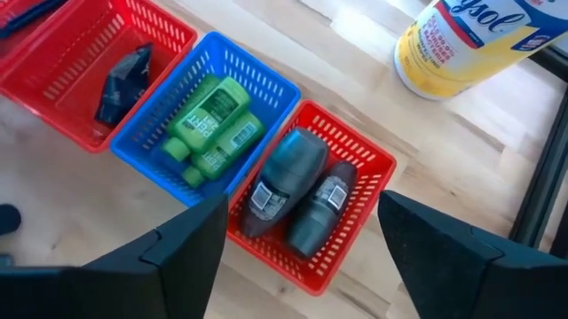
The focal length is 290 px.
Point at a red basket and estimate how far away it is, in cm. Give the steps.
Position in the image: (311, 274)
Endpoints: (265, 262), (355, 131)
Span in the image = sqrt((355 - 265)^2 + (262 - 131)^2) = 159 px
Real span: about 15.1 cm
Depth = focal length * real span / span in the image = 290 * 15.1 / 159 = 27.5 cm
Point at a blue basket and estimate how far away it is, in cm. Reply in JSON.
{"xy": [217, 58], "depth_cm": 31.4}
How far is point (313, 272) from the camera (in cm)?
28.4
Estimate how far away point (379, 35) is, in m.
0.381
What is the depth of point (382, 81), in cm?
36.8
